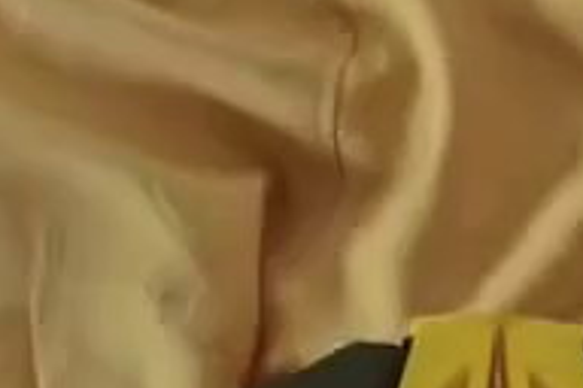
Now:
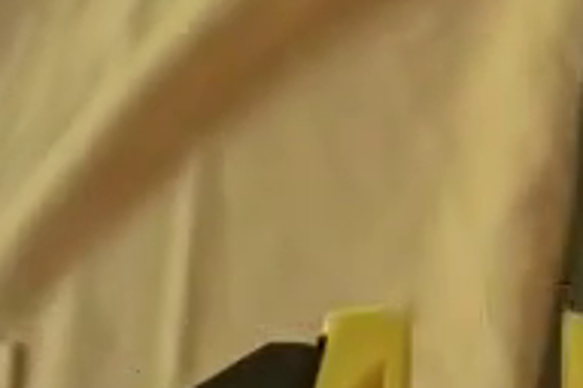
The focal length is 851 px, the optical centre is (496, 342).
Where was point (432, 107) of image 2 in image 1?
out of view
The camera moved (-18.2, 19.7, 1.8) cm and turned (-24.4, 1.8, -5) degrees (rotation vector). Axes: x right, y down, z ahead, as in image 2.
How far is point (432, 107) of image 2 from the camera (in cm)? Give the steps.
Match in image 1: out of view, so can't triangulate
Depth ≈ 26.4 cm
